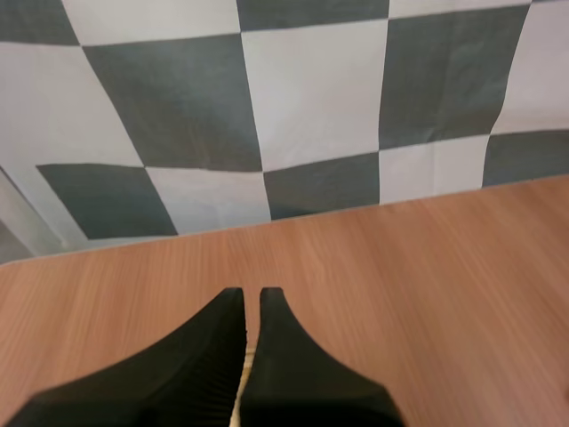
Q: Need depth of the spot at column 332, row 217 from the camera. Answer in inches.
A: 19 in
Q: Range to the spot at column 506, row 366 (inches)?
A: 13 in
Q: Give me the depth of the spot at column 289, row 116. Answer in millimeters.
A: 416 mm
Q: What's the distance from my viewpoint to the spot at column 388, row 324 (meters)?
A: 0.38 m
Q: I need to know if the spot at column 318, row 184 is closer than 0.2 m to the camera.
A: no
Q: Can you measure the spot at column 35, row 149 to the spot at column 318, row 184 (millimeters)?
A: 369 mm
